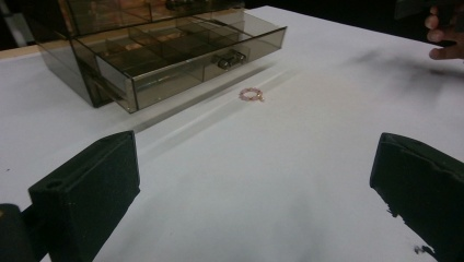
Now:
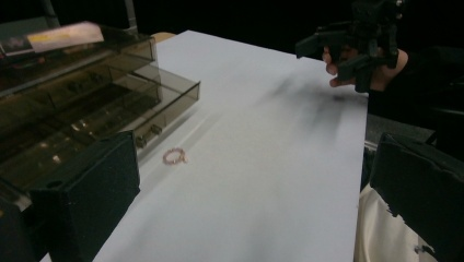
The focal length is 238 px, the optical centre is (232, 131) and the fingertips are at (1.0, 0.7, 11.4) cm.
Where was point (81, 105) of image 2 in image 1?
[173, 27]
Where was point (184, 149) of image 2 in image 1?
[261, 90]
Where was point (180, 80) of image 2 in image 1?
[264, 24]
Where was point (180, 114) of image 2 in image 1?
[260, 57]
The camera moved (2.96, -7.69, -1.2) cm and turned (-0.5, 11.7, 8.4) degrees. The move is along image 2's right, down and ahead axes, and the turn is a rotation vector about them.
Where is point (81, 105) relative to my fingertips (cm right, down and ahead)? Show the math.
Same point in image 1: (173, 27)
Lens distortion: small
With the camera's turn undone = (173, 27) rotated by (0.5, -11.7, -8.4) degrees = (101, 30)
Parallax in y = 30 − 105 = -75 px
Pixels from centre = 30 − 131 = -101 px
Depth = (focal length × move down − pixels from centre × move ahead) / parallax = (238 × (-7.69) − (-101) × (-1.2)) / (-75) = (-1830.22 − 121.2) / (-75) = -1951.42 / (-75) = 26.0 cm
Right of the camera = (x − centre x) × depth / focal length = (81 − 232) × 26.0 / 238 = -16.5 cm
Down from the camera = (y − centre y) × depth / focal length = (105 − 131) × 26.0 / 238 = -2.8 cm
From the fingertips = (right, down, depth) − fingertips = (-16.5, -2.8, 26.0) − (1.0, 0.7, 11.4) = (-17.5, -3.5, 14.6) cm
Between the fingers? no
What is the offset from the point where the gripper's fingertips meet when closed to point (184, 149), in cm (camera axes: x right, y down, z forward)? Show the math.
Same point in image 1: (261, 90)
Lens distortion: small
With the camera's turn undone = (261, 90) rotated by (0.5, -11.7, -8.4) degrees = (206, 88)
Parallax in y = 88 − 149 = -61 px
Pixels from centre = 88 − 131 = -43 px
Depth = (focal length × move down − pixels from centre × move ahead) / parallax = (238 × (-7.69) − (-43) × (-1.2)) / (-61) = (-1830.22 − 51.6) / (-61) = -1881.82 / (-61) = 30.8 cm
Right of the camera = (x − centre x) × depth / focal length = (184 − 232) × 30.8 / 238 = -6.2 cm
Down from the camera = (y − centre y) × depth / focal length = (149 − 131) × 30.8 / 238 = 2.3 cm
From the fingertips = (right, down, depth) − fingertips = (-6.2, 2.3, 30.8) − (1.0, 0.7, 11.4) = (-7.2, 1.6, 19.4) cm
Between the fingers? no
